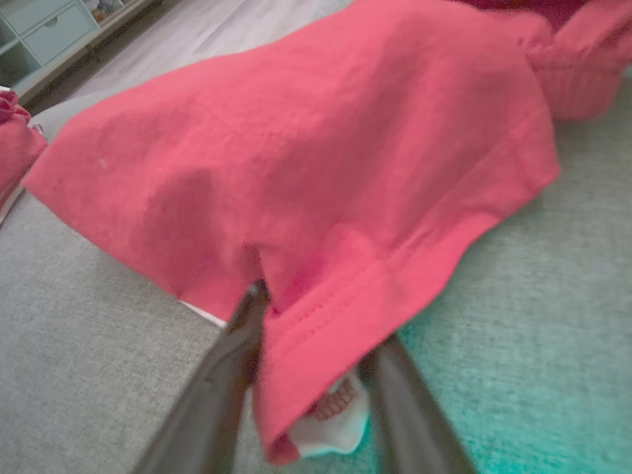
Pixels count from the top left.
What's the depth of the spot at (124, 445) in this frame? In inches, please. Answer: 3.8 inches or so.
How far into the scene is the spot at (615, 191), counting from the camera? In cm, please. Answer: About 10.3 centimetres.
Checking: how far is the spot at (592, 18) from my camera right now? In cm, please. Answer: I'd estimate 9.6 centimetres.
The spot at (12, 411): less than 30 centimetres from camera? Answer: Yes
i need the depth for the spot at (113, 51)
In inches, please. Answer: About 82.3 inches.
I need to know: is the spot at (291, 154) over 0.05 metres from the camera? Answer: Yes
